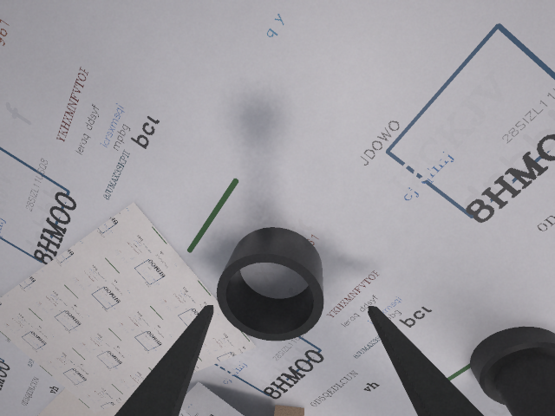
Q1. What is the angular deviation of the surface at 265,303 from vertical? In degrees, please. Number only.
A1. 0

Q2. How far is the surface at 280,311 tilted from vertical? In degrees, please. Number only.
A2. 0

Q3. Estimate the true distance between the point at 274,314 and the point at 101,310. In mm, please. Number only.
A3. 215

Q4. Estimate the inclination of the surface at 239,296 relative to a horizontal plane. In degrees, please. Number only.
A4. 90

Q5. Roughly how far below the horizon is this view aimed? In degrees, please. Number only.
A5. 67

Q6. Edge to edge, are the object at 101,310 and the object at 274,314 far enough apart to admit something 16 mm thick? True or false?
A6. true

